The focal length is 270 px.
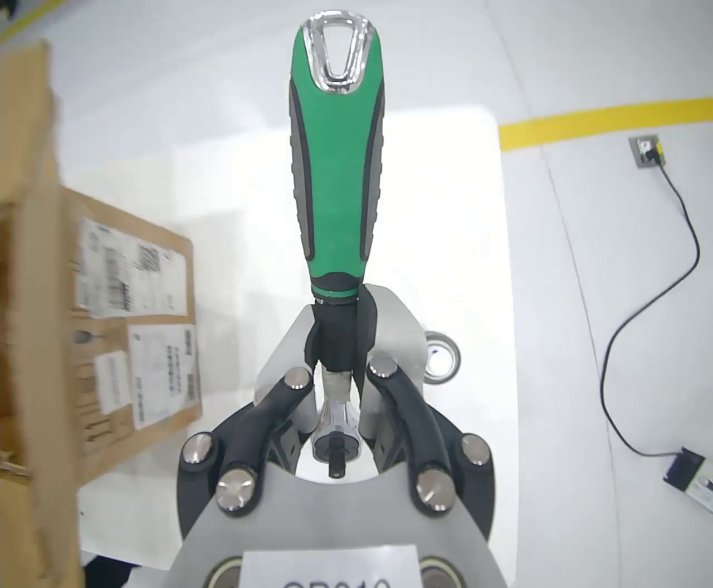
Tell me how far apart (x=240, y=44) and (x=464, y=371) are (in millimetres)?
1421

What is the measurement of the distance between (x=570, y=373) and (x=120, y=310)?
104.0 centimetres

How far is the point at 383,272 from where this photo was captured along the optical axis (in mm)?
320

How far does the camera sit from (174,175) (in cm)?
35.7

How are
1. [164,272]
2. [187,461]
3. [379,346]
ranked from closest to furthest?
[187,461] → [379,346] → [164,272]

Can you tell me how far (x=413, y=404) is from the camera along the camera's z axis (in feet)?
0.23

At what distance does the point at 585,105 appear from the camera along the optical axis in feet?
2.91

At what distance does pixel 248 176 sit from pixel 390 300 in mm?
324

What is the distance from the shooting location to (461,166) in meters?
0.32

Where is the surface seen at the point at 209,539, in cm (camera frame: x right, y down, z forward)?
(-2.8, 5.0, 5.3)

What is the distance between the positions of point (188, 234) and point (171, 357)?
15.8 centimetres

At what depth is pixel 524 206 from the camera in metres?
0.82

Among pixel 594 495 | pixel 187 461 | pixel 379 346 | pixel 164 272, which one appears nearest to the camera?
pixel 187 461

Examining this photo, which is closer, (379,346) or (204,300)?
(379,346)

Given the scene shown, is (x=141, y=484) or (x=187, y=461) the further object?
(x=141, y=484)

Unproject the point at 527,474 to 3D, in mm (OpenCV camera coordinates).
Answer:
(537, 528, 764)

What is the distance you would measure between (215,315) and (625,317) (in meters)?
1.10

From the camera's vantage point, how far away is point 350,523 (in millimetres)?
54

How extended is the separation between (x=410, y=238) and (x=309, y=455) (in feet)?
0.93

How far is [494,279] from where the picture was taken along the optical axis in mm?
305

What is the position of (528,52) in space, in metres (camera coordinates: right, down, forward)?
(0.701, -0.929, 0.926)

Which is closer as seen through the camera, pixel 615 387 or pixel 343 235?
pixel 343 235

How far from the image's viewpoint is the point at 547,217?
0.81 meters
